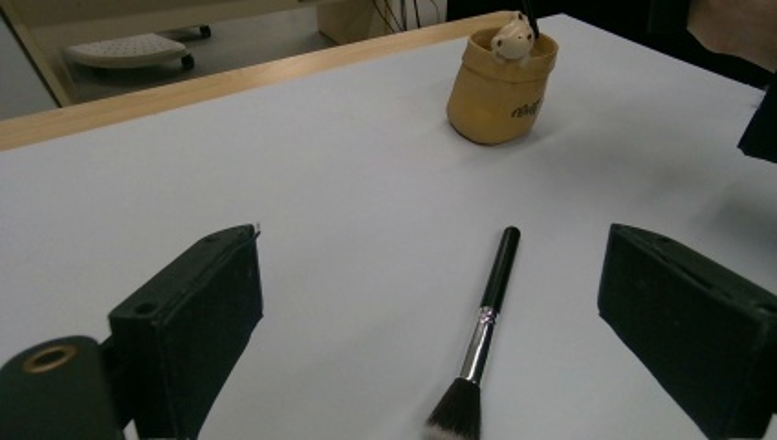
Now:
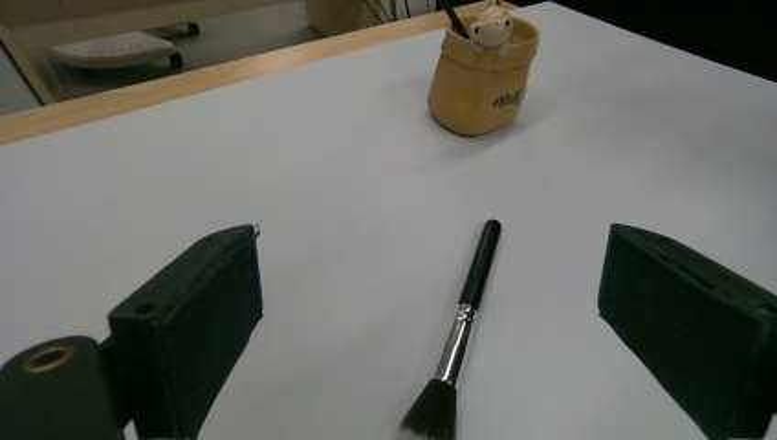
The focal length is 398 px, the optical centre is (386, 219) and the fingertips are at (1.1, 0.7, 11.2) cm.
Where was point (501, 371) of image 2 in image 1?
[522, 372]
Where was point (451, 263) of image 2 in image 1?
[471, 267]
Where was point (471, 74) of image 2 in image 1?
[491, 84]
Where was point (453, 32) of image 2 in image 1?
[474, 43]
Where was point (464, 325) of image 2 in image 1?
[487, 327]
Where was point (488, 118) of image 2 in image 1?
[506, 127]
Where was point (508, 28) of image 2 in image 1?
[530, 42]
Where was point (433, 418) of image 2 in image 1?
[460, 416]
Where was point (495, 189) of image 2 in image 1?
[512, 197]
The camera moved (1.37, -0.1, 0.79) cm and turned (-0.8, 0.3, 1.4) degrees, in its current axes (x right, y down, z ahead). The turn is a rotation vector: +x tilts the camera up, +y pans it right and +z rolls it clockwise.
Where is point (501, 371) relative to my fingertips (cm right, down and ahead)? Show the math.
Match in image 1: (522, 372)
Lens distortion: small
Corrected for the turn = (522, 372) rotated by (0.8, -0.3, -1.4) degrees = (523, 362)
Shift in x = 523 - 501 = 22 px
Pixels from centre = 523 - 386 = 137 px
Depth = (focal length * move right - pixels from centre * move ahead) / shift = (398 * 1.37 - 137 * 0.79) / 22 = (545.26 - 108.23) / 22 = 437.03 / 22 = 19.9 cm
Right of the camera = (x - centre x) * depth / focal length = (501 - 386) * 19.9 / 398 = 5.8 cm
Down from the camera = (y - centre y) * depth / focal length = (371 - 219) * 19.9 / 398 = 7.6 cm
Offset = (right, down, depth) - fingertips = (5.8, 7.6, 19.9) - (1.1, 0.7, 11.2) = (4.7, 6.9, 8.7) cm
Would the fingertips close on that exact spot? no
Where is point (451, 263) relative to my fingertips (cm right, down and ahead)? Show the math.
Match in image 1: (471, 267)
Lens distortion: small
Corrected for the turn = (471, 267) rotated by (0.8, -0.3, -1.4) degrees = (470, 259)
Shift in x = 470 - 451 = 19 px
Pixels from centre = 470 - 386 = 84 px
Depth = (focal length * move right - pixels from centre * move ahead) / shift = (398 * 1.37 - 84 * 0.79) / 19 = (545.26 - 66.36) / 19 = 478.9 / 19 = 25.2 cm
Right of the camera = (x - centre x) * depth / focal length = (451 - 386) * 25.2 / 398 = 4.1 cm
Down from the camera = (y - centre y) * depth / focal length = (263 - 219) * 25.2 / 398 = 2.8 cm
Offset = (right, down, depth) - fingertips = (4.1, 2.8, 25.2) - (1.1, 0.7, 11.2) = (3.0, 2.1, 14.0) cm
Would the fingertips close on that exact spot? no
